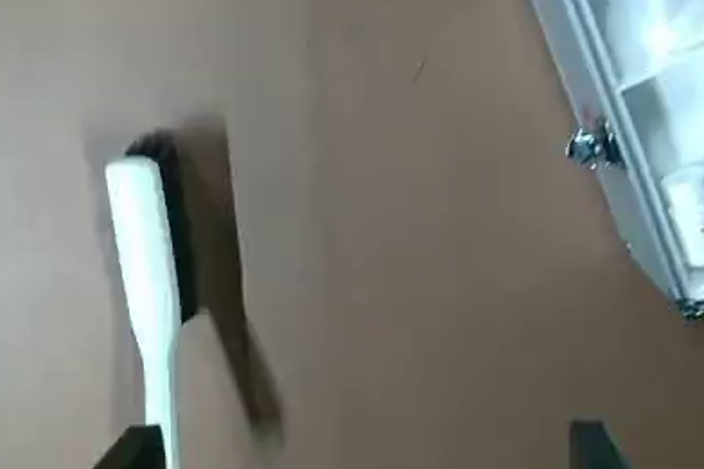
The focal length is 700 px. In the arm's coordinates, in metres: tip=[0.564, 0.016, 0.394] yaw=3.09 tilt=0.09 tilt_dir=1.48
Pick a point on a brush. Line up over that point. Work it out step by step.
Brush: pixel (144, 182)
Spot straight below the gripper: (403, 156)
Error right in the image ≈ -0.181 m
Error up in the image ≈ -0.008 m
Image right, in the arm's axes = (cos(yaw), sin(yaw)) = (cos(3.09), sin(3.09)) = (-0.999, 0.052)
Image up, in the arm's axes = (-sin(yaw), cos(yaw)) = (-0.052, -0.999)
Move = error right × image right + error up × image up = -0.181 × (-0.999, 0.052) + (-0.008) × (-0.052, -0.999) = (0.181, -0.001) m
New position = tip + move = (0.564, 0.016) + (0.181, -0.001) = (0.745, 0.015) m
Distance to move = √(0.181² + (-0.001)²) = 0.181 m
Lined up before moving (within 0.02 m)? 0.181 ≥ 0.02, so no
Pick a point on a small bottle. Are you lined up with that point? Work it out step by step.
Small bottle: pixel (694, 202)
Spot straight below the gripper: (403, 156)
Error right in the image ≈ 0.182 m
Error up in the image ≈ -0.014 m
Image right, in the arm's axes = (cos(yaw), sin(yaw)) = (cos(3.09), sin(3.09)) = (-0.999, 0.052)
Image up, in the arm's axes = (-sin(yaw), cos(yaw)) = (-0.052, -0.999)
Move = error right × image right + error up × image up = 0.182 × (-0.999, 0.052) + (-0.014) × (-0.052, -0.999) = (-0.181, 0.023) m
New position = tip + move = (0.564, 0.016) + (-0.181, 0.023) = (0.383, 0.039) m
Distance to move = √((-0.181)² + 0.023²) = 0.182 m
Lined up (within 0.02 m)? 0.182 ≥ 0.02, so no
